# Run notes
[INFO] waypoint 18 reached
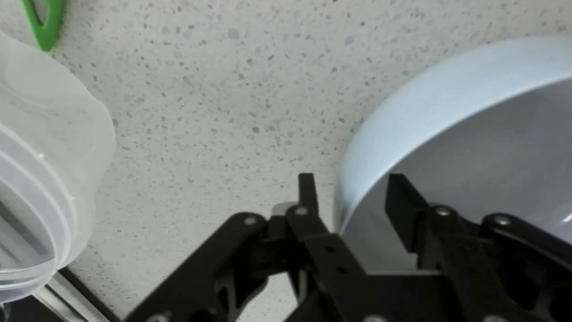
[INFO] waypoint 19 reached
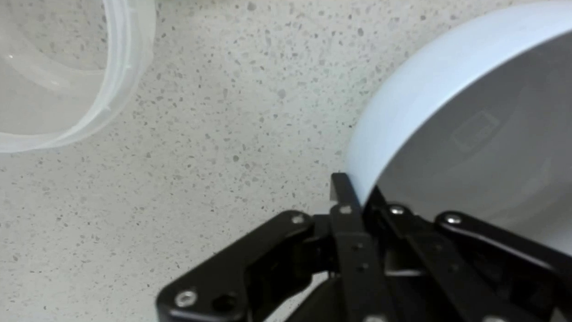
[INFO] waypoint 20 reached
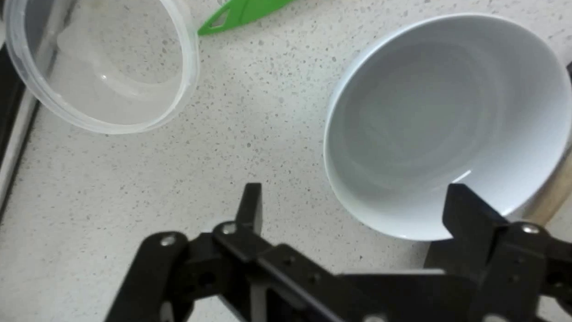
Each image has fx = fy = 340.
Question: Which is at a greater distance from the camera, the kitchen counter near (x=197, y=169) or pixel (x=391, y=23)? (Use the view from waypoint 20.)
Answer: the kitchen counter near (x=197, y=169)

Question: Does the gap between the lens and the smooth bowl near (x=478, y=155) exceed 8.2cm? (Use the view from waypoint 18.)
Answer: yes

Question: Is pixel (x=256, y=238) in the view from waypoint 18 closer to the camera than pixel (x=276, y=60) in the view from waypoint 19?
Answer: yes

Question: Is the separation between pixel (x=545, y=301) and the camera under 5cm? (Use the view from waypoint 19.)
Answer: no

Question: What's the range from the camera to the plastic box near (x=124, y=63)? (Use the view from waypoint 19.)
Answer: 13.3cm

